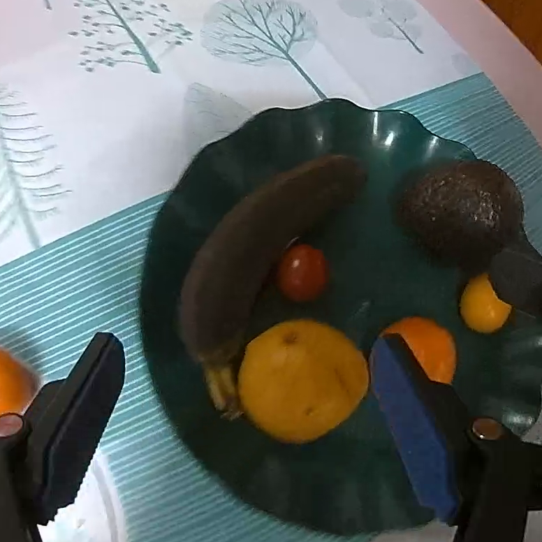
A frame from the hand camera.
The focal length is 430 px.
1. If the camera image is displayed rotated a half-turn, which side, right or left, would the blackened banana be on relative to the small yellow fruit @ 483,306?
Right.
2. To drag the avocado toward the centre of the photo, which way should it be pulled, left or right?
Left.
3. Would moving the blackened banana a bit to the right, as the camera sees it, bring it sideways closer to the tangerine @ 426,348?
Yes.
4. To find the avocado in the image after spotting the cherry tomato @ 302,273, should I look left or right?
Right.
